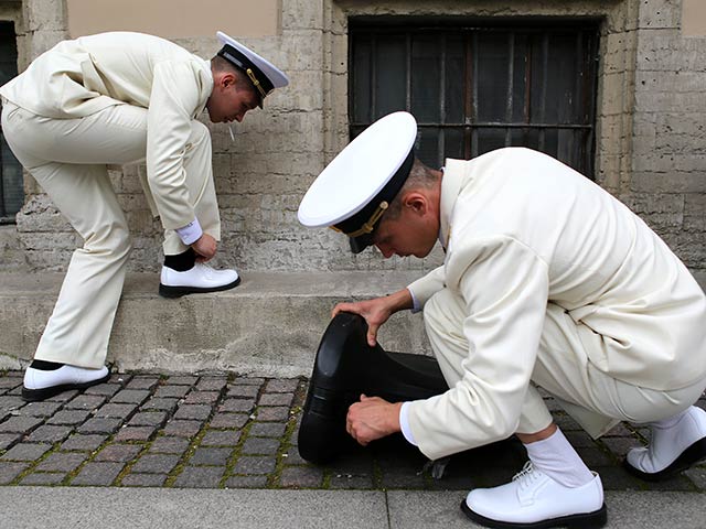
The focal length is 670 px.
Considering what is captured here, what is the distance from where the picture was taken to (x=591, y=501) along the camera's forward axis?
2.03m

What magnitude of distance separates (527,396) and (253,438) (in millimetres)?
1242

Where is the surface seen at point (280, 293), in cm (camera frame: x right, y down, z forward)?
(-38, 16, 354)

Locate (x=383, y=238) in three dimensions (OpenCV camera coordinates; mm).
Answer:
(89, -76, 1950)

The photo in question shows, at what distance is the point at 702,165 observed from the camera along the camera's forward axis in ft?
13.4

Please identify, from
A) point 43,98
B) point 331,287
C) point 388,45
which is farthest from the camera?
point 388,45

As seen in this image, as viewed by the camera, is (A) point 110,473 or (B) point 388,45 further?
(B) point 388,45

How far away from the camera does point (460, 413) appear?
1748 mm

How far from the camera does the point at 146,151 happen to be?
3305mm

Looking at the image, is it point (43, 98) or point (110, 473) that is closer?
point (110, 473)

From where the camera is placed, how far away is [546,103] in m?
4.40

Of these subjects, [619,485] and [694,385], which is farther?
[619,485]

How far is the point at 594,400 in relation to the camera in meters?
1.99

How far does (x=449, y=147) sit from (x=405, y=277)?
103cm

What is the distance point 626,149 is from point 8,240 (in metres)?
4.05

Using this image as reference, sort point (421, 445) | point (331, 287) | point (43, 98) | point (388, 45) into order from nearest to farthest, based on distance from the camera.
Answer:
point (421, 445) → point (43, 98) → point (331, 287) → point (388, 45)

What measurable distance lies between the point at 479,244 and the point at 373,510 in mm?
991

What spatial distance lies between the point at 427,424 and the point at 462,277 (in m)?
0.41

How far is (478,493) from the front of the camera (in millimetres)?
2121

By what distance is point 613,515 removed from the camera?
211 centimetres

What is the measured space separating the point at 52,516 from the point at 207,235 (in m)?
1.73

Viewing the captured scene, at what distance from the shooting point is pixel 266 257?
13.9 feet

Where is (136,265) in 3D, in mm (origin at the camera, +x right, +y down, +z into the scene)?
(-1391, 4, 4277)
